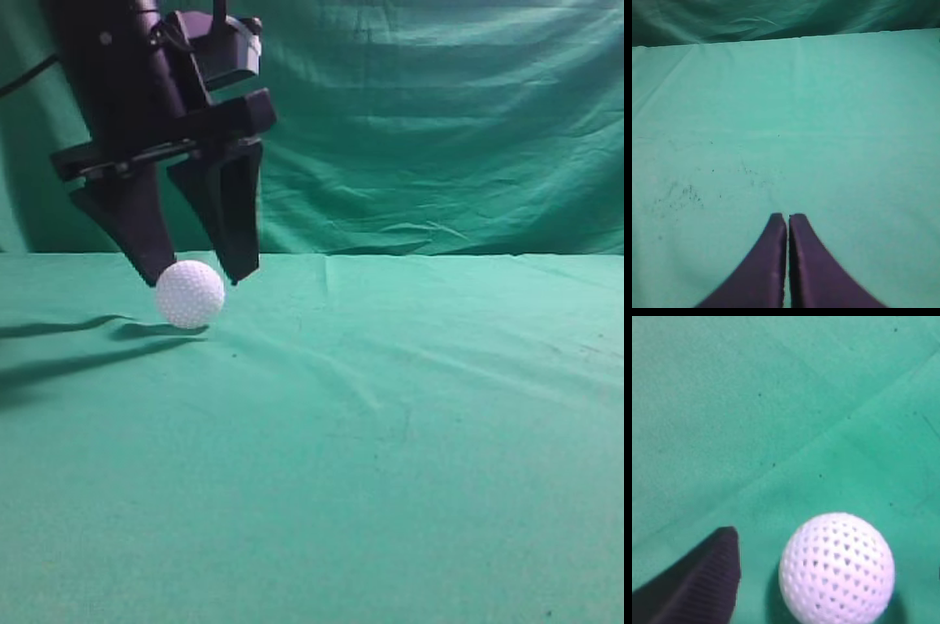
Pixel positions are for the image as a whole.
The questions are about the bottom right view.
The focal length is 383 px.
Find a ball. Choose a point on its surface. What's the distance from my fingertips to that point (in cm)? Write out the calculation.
Where the fingertips would meet: at (844, 556), depth ≈ 12.0 cm
Ball: at (836, 574), depth ≈ 11.9 cm
Ahead = object depth - fingertip depth = 11.9 - 12.0 = -0.1 cm
Right of the fingertips ≈ -0.3 cm
Down from the fingertips ≈ 0.5 cm
Total distance = sqrt(ahead^2 + right^2 + down^2) = sqrt((-0.1)^2 + (-0.3)^2 + 0.5^2) = 0.6 cm
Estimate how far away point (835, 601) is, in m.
0.12
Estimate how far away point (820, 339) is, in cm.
15.9
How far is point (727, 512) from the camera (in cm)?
15.4
